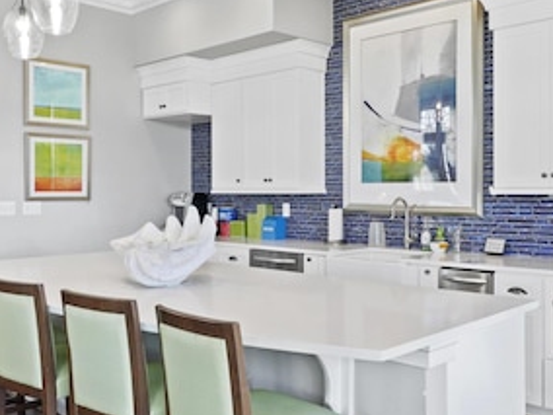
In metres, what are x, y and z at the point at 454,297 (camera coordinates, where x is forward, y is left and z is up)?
(2.43, -0.68, -0.34)

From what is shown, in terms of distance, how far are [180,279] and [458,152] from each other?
2.26 m

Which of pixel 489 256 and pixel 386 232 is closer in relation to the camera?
pixel 489 256

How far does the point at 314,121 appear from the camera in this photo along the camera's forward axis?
16.5ft

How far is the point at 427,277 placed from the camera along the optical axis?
3788 millimetres

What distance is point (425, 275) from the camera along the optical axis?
3794 millimetres

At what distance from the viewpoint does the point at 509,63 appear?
12.2ft

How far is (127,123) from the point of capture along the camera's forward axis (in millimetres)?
5946

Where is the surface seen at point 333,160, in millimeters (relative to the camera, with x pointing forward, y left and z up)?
(5034, -462, 372)

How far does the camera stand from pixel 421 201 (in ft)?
14.5

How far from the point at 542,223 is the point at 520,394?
72.0 inches

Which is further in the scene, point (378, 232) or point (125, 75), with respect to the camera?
point (125, 75)

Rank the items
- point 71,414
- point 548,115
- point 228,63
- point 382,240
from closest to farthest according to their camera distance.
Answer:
1. point 71,414
2. point 548,115
3. point 382,240
4. point 228,63

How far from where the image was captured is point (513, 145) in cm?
374

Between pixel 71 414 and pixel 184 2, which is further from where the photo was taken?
pixel 184 2

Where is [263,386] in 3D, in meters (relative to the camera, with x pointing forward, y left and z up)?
(2.46, 0.04, -0.68)

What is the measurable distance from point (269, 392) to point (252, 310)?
0.28 metres

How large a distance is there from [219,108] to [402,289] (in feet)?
11.2

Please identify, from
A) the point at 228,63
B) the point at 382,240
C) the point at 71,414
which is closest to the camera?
the point at 71,414

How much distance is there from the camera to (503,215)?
4.07 meters

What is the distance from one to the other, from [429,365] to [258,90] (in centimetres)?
379

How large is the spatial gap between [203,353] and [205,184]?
4663 mm

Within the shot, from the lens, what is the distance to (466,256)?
3.99 meters
